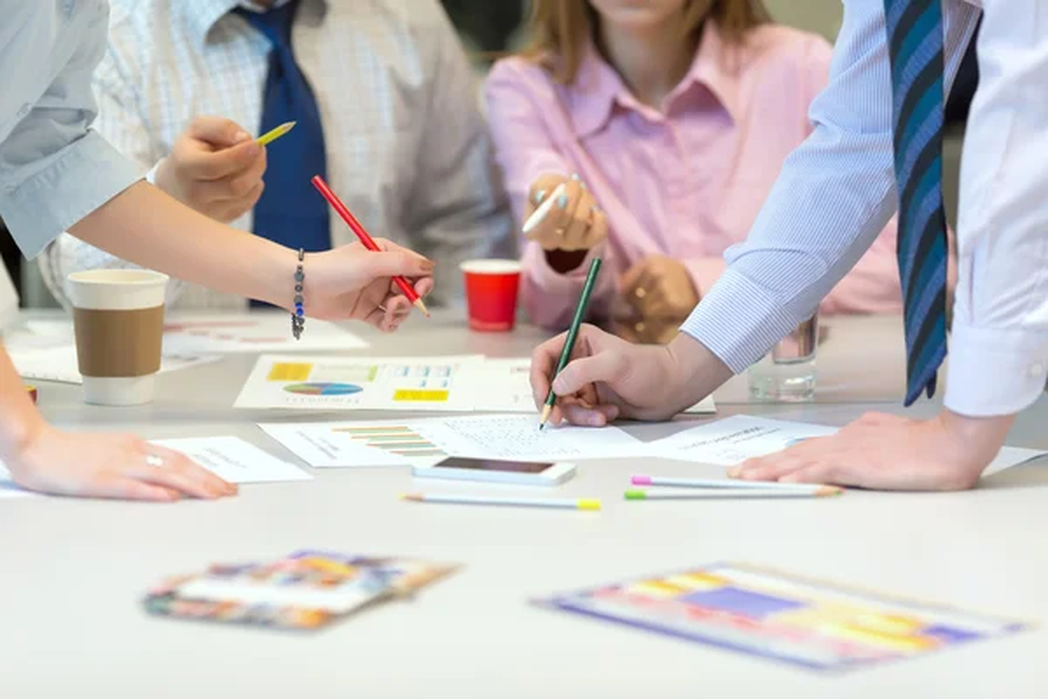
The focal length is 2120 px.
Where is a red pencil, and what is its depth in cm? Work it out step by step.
Pixel: (365, 240)
Endpoints: (315, 177), (428, 317)
Size in pixels = sqrt((428 - 315)^2 + (317 - 177)^2) = 180 px
Physical size: about 15.7 cm
Depth = focal length * physical size / size in pixels = 2120 * 15.7 / 180 = 184.9 cm
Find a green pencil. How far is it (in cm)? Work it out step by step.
Pixel: (572, 336)
Endpoints: (540, 429), (598, 257)
Size in pixels = sqrt((598 - 540)^2 + (429 - 257)^2) = 182 px
Physical size: about 15.6 cm
Depth = focal length * physical size / size in pixels = 2120 * 15.6 / 182 = 181.7 cm
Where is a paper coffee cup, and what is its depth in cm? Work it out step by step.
Pixel: (117, 332)
Endpoints: (117, 269), (119, 404)
Size in pixels = sqrt((119 - 117)^2 + (404 - 269)^2) = 135 px
Physical size: about 11.7 cm
Depth = focal length * physical size / size in pixels = 2120 * 11.7 / 135 = 183.7 cm
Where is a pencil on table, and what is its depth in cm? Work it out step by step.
Pixel: (732, 495)
Endpoints: (624, 495), (841, 491)
Size in pixels = sqrt((841 - 624)^2 + (495 - 491)^2) = 217 px
Physical size: about 15.8 cm
Depth = focal length * physical size / size in pixels = 2120 * 15.8 / 217 = 154.4 cm
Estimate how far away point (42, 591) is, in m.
1.35
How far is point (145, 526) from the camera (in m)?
1.47
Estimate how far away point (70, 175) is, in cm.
183.5
